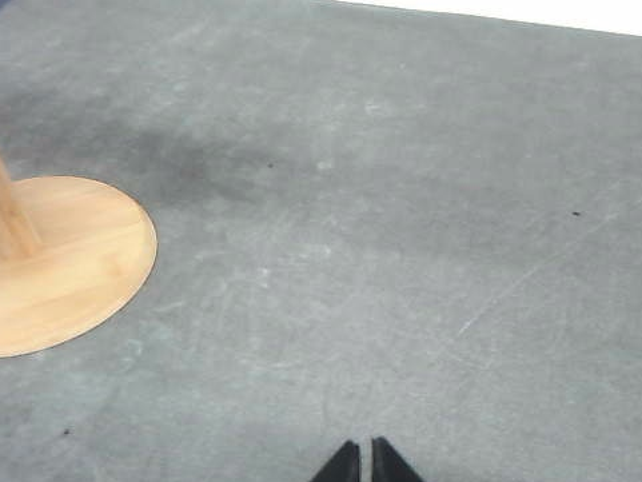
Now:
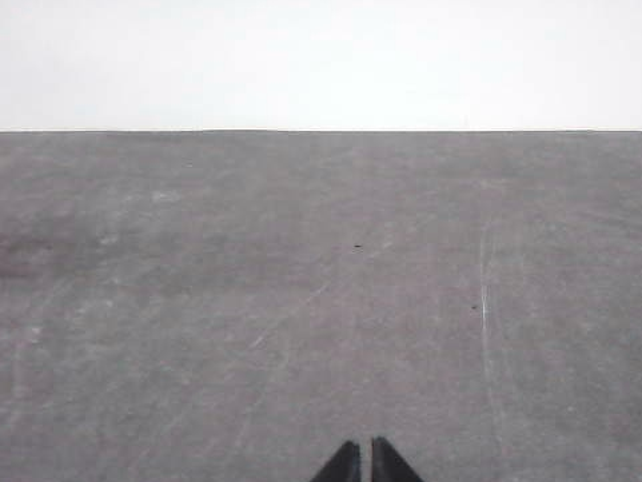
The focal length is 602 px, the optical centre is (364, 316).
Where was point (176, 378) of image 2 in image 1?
[389, 358]
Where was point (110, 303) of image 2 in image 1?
[328, 251]
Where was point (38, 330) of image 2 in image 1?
[267, 272]
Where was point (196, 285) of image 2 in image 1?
[408, 241]
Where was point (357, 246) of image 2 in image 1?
[575, 213]
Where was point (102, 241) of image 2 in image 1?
[318, 164]
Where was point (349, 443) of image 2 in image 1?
on the gripper
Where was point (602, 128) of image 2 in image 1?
out of view
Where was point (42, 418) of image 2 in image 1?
[276, 379]
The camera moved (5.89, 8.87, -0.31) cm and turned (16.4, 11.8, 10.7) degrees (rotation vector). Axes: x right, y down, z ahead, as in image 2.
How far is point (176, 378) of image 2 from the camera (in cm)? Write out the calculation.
Same point in image 1: (389, 358)
Lens distortion: small
Without the rotation = (389, 358) rotated by (-16.4, -11.8, -10.7) degrees = (287, 547)
Shift in y = 547 - 378 = 169 px
Pixels from centre = 547 - 316 = 231 px
Depth = (focal length · move down - pixels from centre · move ahead) / shift = (602 · 8.87 - 231 · (-0.31)) / 169 = (5339.74 - (-71.61)) / 169 = 5411.35 / 169 = 32.0 cm
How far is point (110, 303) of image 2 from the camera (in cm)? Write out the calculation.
Same point in image 1: (328, 251)
Lens distortion: small
Without the rotation = (328, 251) rotated by (-16.4, -11.8, -10.7) degrees = (203, 446)
Shift in y = 446 - 303 = 143 px
Pixels from centre = 446 - 316 = 130 px
Depth = (focal length · move down - pixels from centre · move ahead) / shift = (602 · 8.87 - 130 · (-0.31)) / 143 = (5339.74 - (-40.3)) / 143 = 5380.04 / 143 = 37.6 cm
